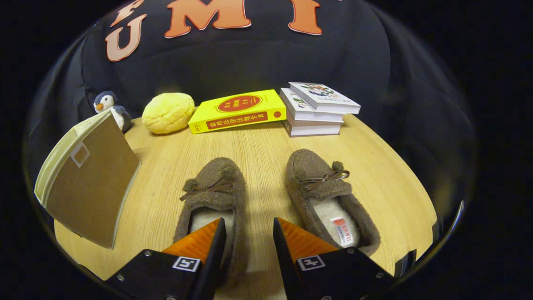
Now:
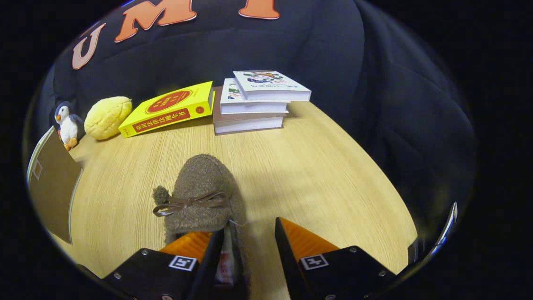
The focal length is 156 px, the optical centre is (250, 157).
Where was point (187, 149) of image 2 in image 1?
[270, 148]
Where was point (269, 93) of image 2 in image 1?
[331, 105]
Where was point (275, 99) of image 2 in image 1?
[335, 111]
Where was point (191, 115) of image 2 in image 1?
[269, 118]
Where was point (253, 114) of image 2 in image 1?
[319, 122]
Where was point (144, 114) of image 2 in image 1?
[218, 113]
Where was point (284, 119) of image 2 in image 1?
[340, 127]
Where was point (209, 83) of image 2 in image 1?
[273, 91]
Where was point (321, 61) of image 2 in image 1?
[357, 76]
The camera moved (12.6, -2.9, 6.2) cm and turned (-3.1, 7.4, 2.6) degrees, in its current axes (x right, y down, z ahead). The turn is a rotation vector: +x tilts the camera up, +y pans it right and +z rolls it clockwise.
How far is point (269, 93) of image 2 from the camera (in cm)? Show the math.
In image 1: (331, 105)
Lens distortion: too large to triangulate
Estimated depth ≈ 31.2 cm
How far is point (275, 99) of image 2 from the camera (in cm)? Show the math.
In image 1: (335, 111)
Lens distortion: too large to triangulate
Estimated depth ≈ 32.6 cm
